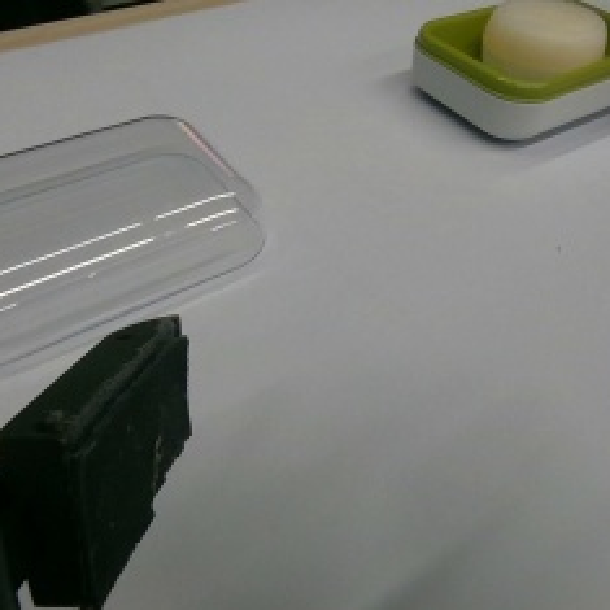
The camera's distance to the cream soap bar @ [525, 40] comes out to 303 mm.
